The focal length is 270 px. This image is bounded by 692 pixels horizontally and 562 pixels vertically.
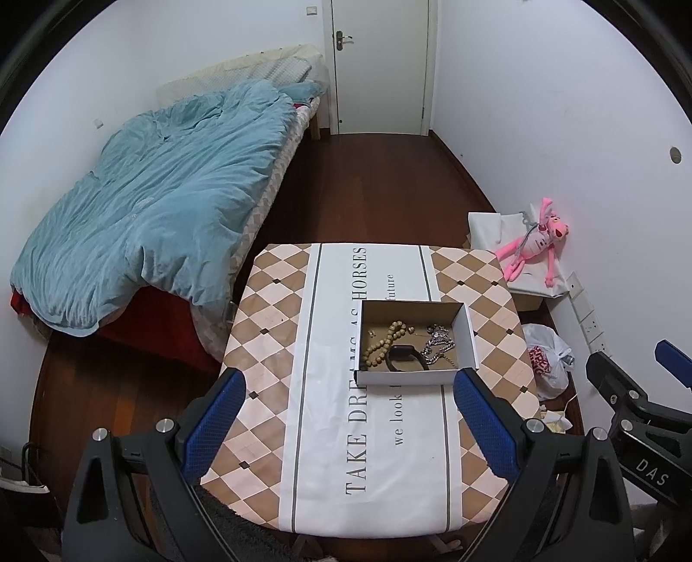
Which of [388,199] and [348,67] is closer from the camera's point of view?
[388,199]

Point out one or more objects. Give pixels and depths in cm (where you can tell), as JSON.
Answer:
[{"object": "checked cloth", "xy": [277, 329], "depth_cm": 47.2}, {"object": "closed door", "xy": [380, 65]}, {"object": "blue duvet", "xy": [151, 207], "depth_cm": 46.1}, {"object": "black band", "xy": [404, 354]}, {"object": "shallow white cardboard box", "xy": [467, 334], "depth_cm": 38.8}, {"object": "silver chain", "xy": [439, 346]}]

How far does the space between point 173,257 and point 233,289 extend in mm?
243

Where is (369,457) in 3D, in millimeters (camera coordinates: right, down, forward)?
(32, 241, 336)

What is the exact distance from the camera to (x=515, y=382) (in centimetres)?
38.5

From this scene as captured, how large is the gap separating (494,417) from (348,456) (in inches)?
13.07

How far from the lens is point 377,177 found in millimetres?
1662

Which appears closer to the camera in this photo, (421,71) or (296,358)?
(296,358)

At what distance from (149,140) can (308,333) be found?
179.5cm

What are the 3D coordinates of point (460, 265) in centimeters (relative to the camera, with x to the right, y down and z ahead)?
(25.4, -6.4, 55.7)

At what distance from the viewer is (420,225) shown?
135.1 centimetres

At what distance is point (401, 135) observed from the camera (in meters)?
2.206

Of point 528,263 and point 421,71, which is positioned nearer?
point 528,263

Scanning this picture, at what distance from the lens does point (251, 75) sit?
4.933ft

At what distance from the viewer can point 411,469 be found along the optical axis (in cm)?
32.0

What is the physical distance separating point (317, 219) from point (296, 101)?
2.994ft

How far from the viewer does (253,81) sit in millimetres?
1314

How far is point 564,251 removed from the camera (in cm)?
75.6
